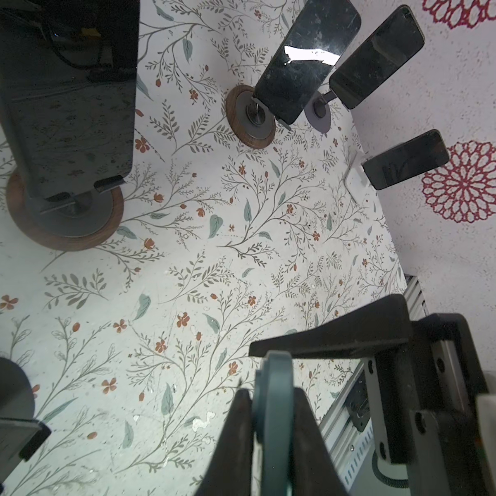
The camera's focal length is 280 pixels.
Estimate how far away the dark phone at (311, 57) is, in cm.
35.6
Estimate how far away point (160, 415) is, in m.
0.31
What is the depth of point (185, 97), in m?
0.37
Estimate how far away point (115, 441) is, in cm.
28.0
